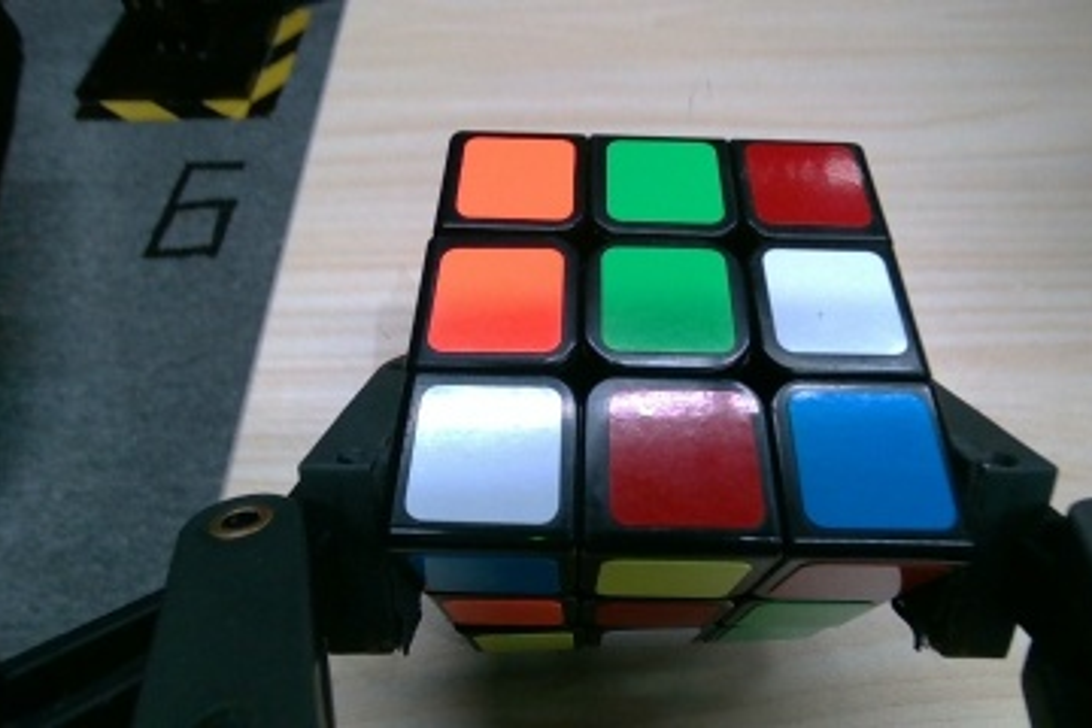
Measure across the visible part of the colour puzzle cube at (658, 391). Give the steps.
Physical size ≈ 5.5 cm
Opposite edges: (411, 391), (932, 391)
Apparent size = 932 - 411 = 521 px
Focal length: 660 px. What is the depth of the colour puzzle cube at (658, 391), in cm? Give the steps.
Distance from the camera = focal length * physical size / apparent size = 660 * 5.5 / 521 = 7.0 cm
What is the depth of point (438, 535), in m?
0.062
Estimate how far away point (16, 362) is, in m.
0.902
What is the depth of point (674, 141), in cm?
8.7
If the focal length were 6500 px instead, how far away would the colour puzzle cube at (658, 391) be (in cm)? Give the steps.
Distance from the camera = focal length * physical size / apparent size = 6500 * 5.5 / 521 = 68.6 cm
